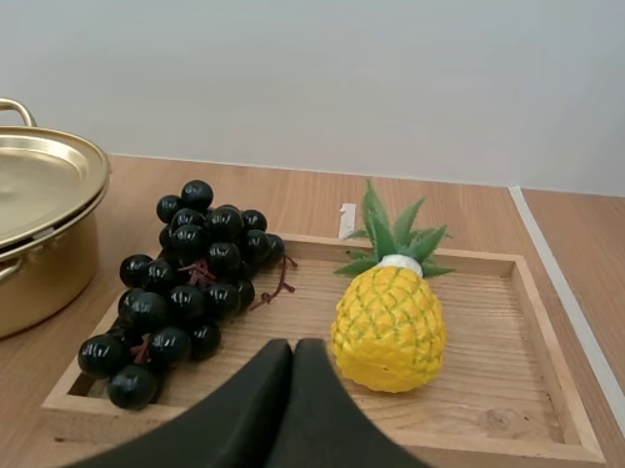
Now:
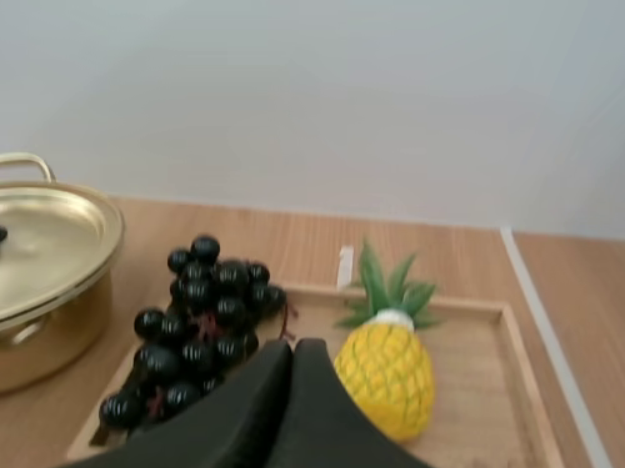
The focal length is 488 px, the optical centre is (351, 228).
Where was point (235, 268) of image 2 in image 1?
[229, 213]
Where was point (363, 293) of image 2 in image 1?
[366, 243]
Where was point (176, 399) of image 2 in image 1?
[164, 344]
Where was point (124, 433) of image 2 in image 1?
[106, 380]
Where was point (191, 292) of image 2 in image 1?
[181, 238]
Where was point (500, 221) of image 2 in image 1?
[508, 181]
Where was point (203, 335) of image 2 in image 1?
[194, 281]
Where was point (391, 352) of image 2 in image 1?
[399, 293]
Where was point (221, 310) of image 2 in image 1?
[214, 254]
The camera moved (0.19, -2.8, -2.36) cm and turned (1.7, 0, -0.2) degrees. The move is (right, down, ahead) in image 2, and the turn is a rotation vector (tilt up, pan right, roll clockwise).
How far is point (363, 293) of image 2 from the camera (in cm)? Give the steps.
Same point in image 1: (366, 243)
Lens distortion: small
With the camera's turn undone = (366, 243) rotated by (-1.7, 0, 0.2) degrees = (366, 258)
Parallax in y = 258 - 293 = -35 px
Pixels from centre = 258 - 228 = 30 px
Depth = (focal length · move down - pixels from centre · move ahead) / parallax = (488 · (-2.8) - 30 · (-2.36)) / (-35) = (-1366.4 - (-70.8)) / (-35) = -1295.6 / (-35) = 37.0 cm
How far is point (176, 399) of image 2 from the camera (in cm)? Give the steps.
Same point in image 1: (164, 344)
Lens distortion: small
With the camera's turn undone = (164, 344) rotated by (-1.7, 0, 0.2) degrees = (162, 359)
Parallax in y = 359 - 399 = -40 px
Pixels from centre = 359 - 228 = 131 px
Depth = (focal length · move down - pixels from centre · move ahead) / parallax = (488 · (-2.8) - 131 · (-2.36)) / (-40) = (-1366.4 - (-309.16)) / (-40) = -1057.24 / (-40) = 26.4 cm
